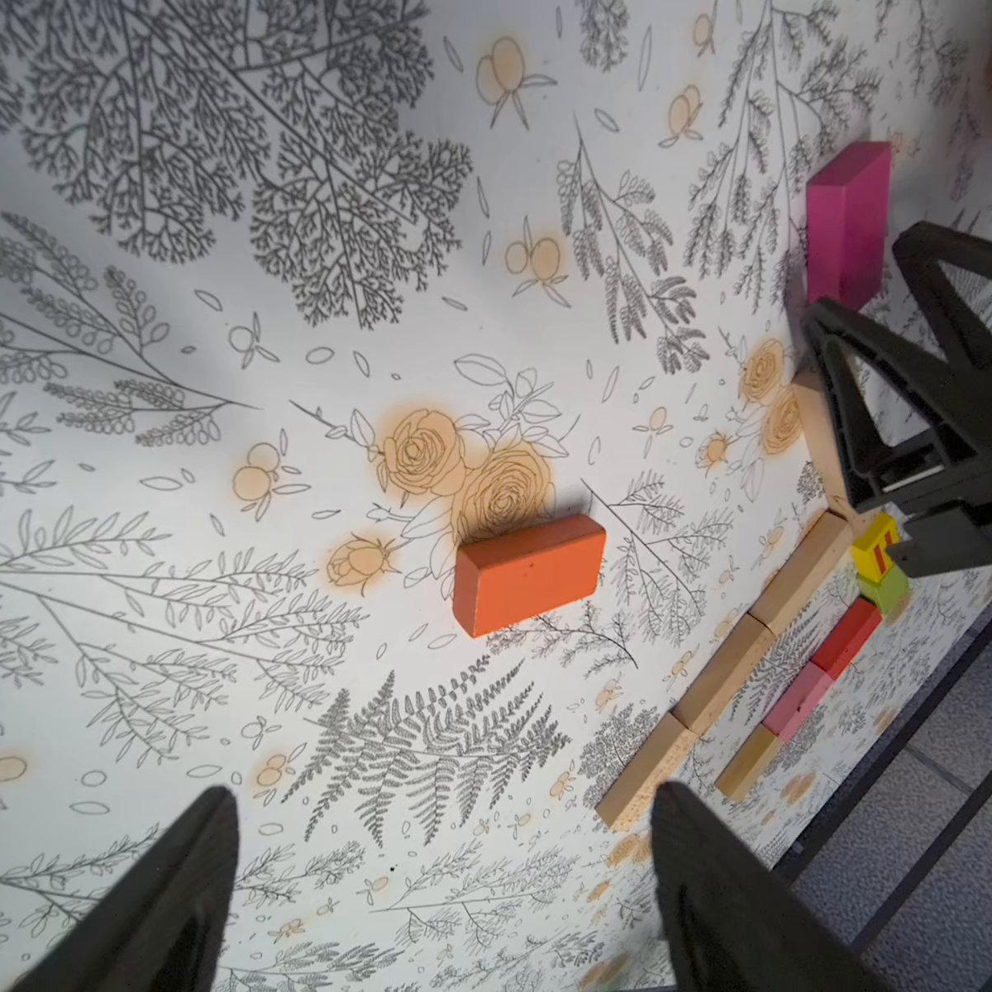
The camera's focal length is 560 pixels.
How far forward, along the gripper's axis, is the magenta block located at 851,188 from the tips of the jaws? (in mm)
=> The magenta block located at 851,188 is 167 millimetres ahead.
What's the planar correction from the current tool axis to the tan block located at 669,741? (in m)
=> It's 0.141 metres right and 0.191 metres down.
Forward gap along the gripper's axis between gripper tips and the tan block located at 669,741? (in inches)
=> 6.9 inches.
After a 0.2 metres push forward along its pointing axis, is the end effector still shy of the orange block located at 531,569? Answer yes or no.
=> No
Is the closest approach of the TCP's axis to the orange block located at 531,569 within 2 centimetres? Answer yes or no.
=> No
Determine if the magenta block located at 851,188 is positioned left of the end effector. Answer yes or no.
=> No
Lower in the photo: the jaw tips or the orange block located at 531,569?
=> The jaw tips are lower in the photo.
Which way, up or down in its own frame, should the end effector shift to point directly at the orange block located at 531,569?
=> The gripper should go down.
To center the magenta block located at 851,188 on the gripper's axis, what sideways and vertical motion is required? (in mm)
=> Shift 152 millimetres right and 89 millimetres up.
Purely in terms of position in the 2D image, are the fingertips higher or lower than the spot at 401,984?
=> The fingertips are higher in the 2D image.
